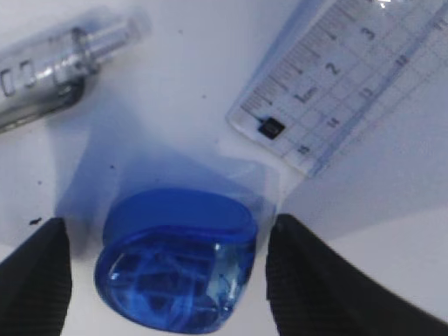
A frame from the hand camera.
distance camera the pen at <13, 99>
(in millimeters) 93 mm
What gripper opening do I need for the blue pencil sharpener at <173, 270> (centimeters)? 4.0 cm
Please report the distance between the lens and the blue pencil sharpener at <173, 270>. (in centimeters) 10.6 cm
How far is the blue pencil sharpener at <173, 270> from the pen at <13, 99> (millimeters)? 55 mm
